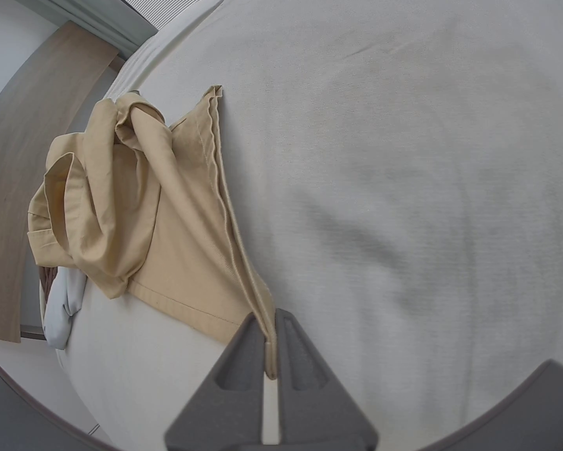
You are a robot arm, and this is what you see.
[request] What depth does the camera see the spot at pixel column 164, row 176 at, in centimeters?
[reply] 12.9
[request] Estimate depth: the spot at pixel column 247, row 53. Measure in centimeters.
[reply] 17.6
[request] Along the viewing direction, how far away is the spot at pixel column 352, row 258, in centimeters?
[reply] 9.3
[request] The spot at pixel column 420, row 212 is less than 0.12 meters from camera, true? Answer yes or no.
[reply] Yes.
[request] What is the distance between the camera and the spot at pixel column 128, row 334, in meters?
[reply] 0.156
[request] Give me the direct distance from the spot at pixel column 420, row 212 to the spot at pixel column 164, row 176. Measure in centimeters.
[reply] 15.8
